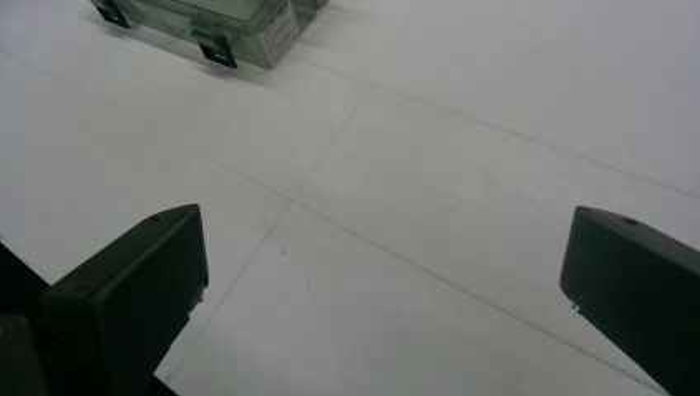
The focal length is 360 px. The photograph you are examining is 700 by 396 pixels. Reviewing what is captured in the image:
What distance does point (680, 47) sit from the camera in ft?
0.694

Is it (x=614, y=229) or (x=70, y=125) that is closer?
(x=614, y=229)

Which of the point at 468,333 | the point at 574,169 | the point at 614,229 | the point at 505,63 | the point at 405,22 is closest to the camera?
the point at 614,229

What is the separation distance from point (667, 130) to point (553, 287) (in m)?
0.111

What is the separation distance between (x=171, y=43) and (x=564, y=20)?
283 mm

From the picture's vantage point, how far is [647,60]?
8.31 inches

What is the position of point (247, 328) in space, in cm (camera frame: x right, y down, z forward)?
(-5.0, 6.5, 17.7)

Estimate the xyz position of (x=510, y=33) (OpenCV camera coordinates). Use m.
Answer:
(0.105, -0.107, 0.235)

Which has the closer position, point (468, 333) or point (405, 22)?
point (468, 333)

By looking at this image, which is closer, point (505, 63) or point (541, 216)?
point (541, 216)

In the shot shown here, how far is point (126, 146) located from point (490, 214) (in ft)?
0.766

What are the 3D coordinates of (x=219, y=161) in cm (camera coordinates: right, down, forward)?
(-8.1, -2.3, 22.4)

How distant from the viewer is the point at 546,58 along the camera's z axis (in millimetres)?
222

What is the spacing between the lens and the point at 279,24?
0.232 meters

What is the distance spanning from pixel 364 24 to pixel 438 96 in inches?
3.35

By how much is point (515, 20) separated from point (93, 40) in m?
0.329

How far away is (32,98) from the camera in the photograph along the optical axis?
27.7cm

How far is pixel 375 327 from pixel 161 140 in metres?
0.183

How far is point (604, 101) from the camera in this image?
203 millimetres

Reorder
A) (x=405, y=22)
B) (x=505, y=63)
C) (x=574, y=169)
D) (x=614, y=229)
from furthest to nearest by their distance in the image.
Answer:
(x=405, y=22), (x=505, y=63), (x=574, y=169), (x=614, y=229)

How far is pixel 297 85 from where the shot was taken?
0.241m

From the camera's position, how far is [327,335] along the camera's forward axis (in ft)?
0.560

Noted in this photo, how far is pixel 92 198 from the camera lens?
0.744ft
